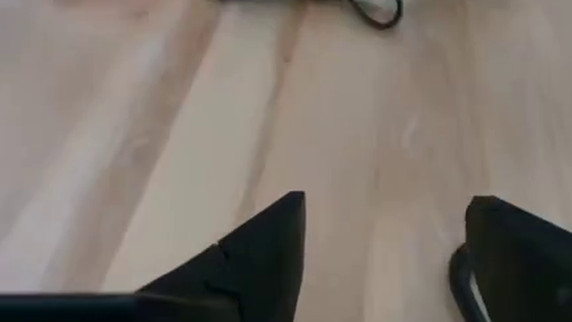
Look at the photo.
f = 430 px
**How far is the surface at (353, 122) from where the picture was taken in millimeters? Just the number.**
194

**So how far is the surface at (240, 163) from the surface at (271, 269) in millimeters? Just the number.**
116

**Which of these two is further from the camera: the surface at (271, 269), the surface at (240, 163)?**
surface at (240, 163)

